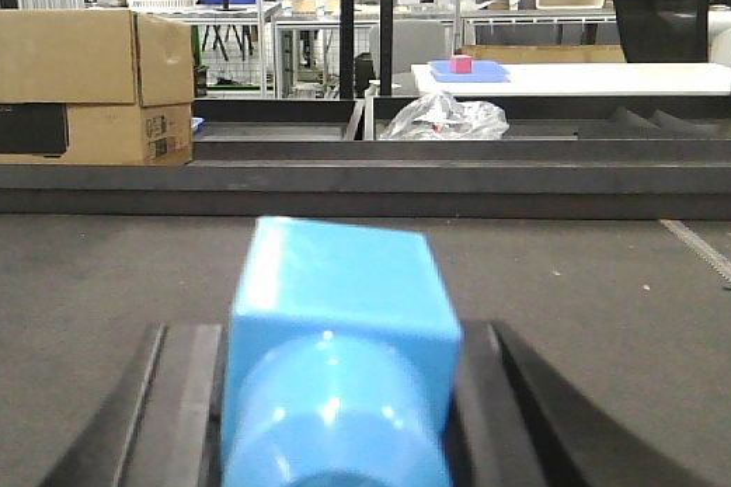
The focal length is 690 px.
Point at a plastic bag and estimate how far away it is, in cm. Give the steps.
Pixel: (434, 117)
Edges: (396, 116), (504, 116)
Size in pixels = 504 - 396 = 108 px
Real size ~ 25.7 cm
Distance from the camera = focal length * real size / size in pixels = 690 * 25.7 / 108 = 164.2 cm
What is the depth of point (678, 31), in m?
2.675
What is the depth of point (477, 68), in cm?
229.1
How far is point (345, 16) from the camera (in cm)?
187.4
